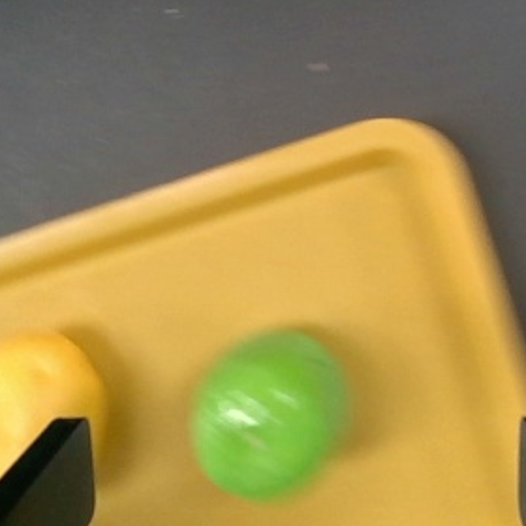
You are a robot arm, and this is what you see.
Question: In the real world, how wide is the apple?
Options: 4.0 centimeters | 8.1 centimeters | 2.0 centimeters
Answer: 8.1 centimeters

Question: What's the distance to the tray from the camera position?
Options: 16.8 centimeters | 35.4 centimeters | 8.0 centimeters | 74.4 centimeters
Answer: 35.4 centimeters

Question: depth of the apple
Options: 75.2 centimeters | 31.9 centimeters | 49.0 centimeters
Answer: 31.9 centimeters

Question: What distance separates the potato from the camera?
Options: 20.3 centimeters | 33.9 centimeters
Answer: 33.9 centimeters

